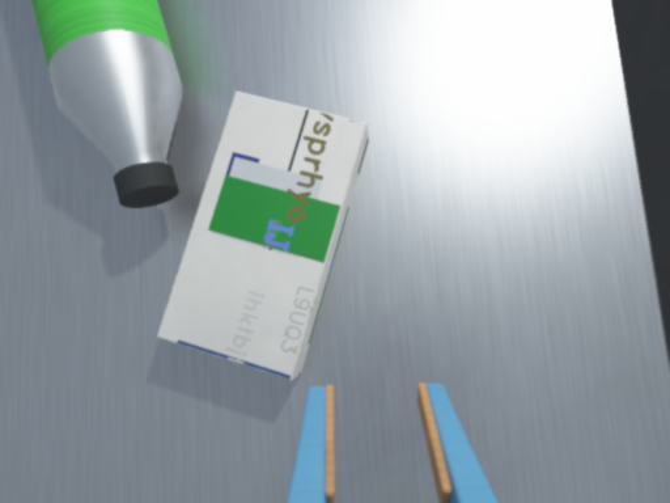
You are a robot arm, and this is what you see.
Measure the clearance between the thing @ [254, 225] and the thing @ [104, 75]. Approx. 1.3 cm
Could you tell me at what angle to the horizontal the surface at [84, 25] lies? Approx. 7 deg
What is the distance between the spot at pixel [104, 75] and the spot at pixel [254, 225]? Approx. 10.1 cm
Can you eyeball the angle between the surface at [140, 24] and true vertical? Approx. 34 deg
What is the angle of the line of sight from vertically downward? Approx. 9 deg
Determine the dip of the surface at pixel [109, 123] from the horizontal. Approx. 28 deg
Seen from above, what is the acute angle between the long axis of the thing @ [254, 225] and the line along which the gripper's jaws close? Approx. 72 deg
